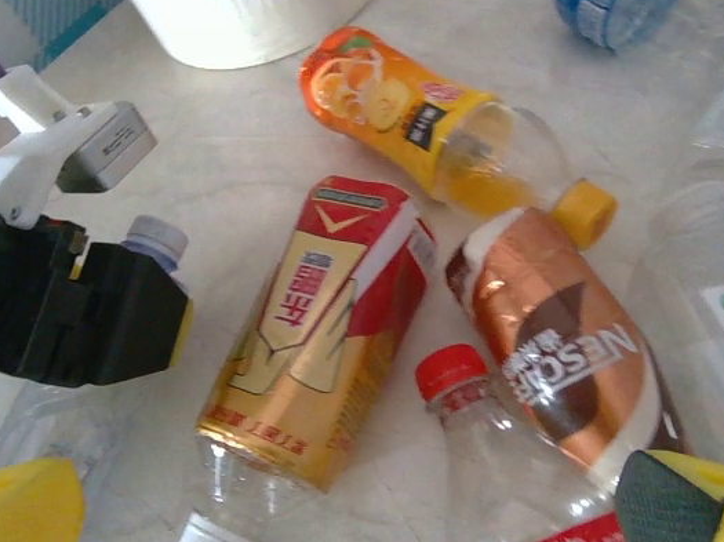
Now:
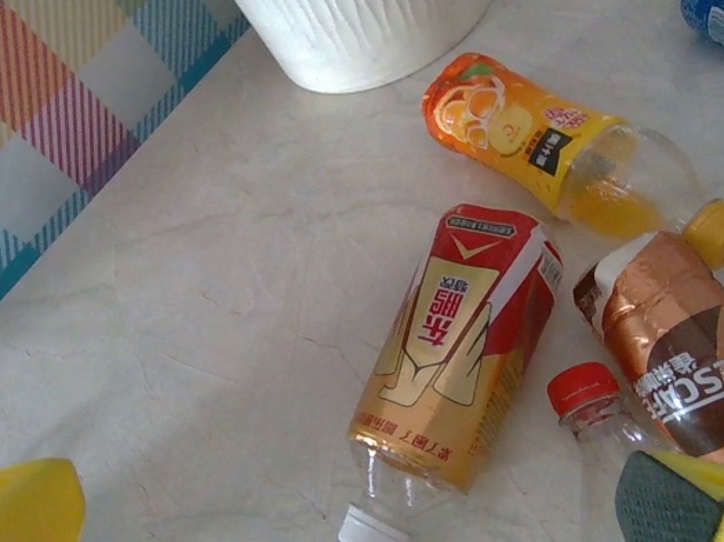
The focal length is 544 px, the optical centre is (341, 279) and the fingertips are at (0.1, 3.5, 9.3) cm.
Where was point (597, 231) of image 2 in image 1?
[472, 212]
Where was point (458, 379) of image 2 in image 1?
[317, 363]
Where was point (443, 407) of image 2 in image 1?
[299, 395]
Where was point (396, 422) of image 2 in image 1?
[244, 413]
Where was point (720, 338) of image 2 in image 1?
[584, 314]
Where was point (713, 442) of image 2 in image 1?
[576, 422]
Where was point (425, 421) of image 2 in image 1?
[278, 411]
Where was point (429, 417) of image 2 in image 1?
[283, 406]
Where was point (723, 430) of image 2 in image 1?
[585, 410]
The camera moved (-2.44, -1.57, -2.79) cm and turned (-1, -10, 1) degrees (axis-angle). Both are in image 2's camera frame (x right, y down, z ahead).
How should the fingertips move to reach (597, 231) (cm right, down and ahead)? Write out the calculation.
Match in image 1: (472, 212)
Lens distortion: small
Without the rotation = (472, 212) rotated by (1, 10, -1) degrees = (577, 195)
Shift in y = 195 − 231 = -36 px
Pixels from centre = 195 − 279 = -84 px
Depth = (focal length × move down − pixels from centre × move ahead) / shift = (544 × (-1.57) − (-84) × (-2.79)) / (-36) = (-854.08 − 234.36) / (-36) = -1088.44 / (-36) = 30.2 cm
Right of the camera = (x − centre x) × depth / focal length = (597 − 341) × 30.2 / 544 = 14.2 cm
Down from the camera = (y − centre y) × depth / focal length = (231 − 279) × 30.2 / 544 = -2.7 cm
From the fingertips = (right, down, depth) − fingertips = (14.2, -2.7, 30.2) − (0.1, 3.5, 9.3) = (14.1, -6.2, 20.9) cm
Between the fingers? no
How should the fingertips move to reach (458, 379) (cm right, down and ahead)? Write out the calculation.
Match in image 1: (317, 363)
Lens distortion: small
Without the rotation = (317, 363) rotated by (1, 10, -1) degrees = (414, 353)
Shift in x = 414 − 458 = -44 px
Pixels from centre = 414 − 341 = 73 px
Depth = (focal length × move right − pixels from centre × move ahead) / shift = (544 × (-2.44) − 73 × (-2.79)) / (-44) = (-1327.36 − (-203.67)) / (-44) = -1123.69 / (-44) = 25.5 cm
Right of the camera = (x − centre x) × depth / focal length = (458 − 341) × 25.5 / 544 = 5.5 cm
Down from the camera = (y − centre y) × depth / focal length = (379 − 279) × 25.5 / 544 = 4.7 cm
From the fingertips = (right, down, depth) − fingertips = (5.5, 4.7, 25.5) − (0.1, 3.5, 9.3) = (5.4, 1.2, 16.2) cm
Between the fingers? no
